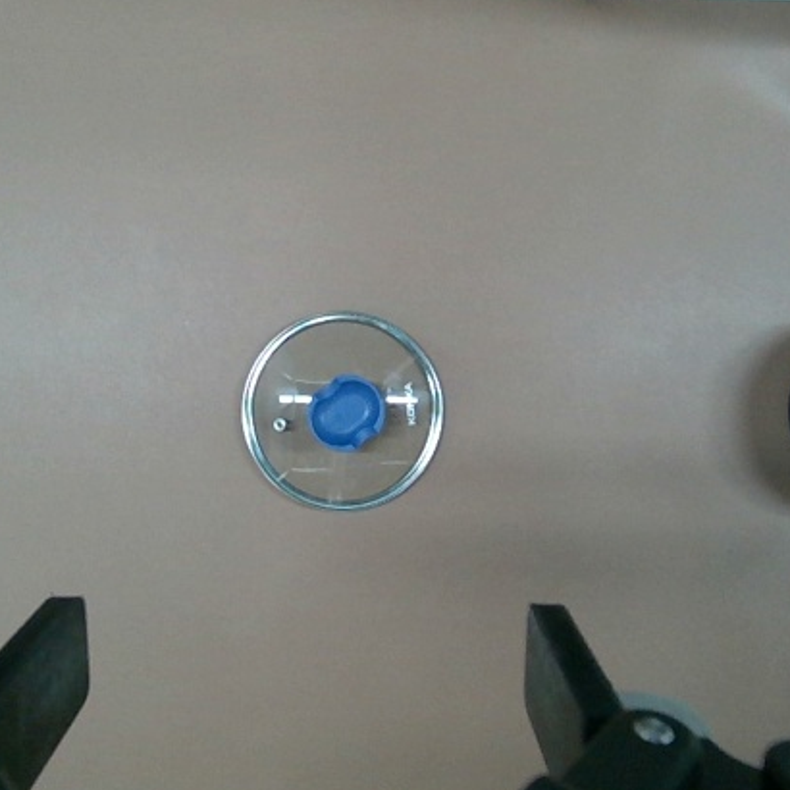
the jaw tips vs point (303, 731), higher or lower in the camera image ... Higher.
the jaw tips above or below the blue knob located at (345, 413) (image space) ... Below.
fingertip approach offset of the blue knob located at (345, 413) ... 0.43 metres.
